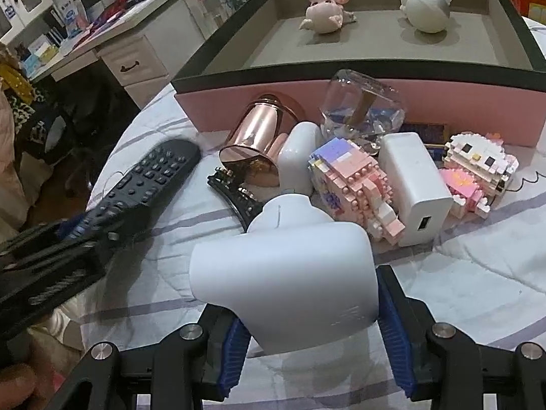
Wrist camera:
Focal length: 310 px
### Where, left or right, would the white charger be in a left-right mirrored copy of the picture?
left

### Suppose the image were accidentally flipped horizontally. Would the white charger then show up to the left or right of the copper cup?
left

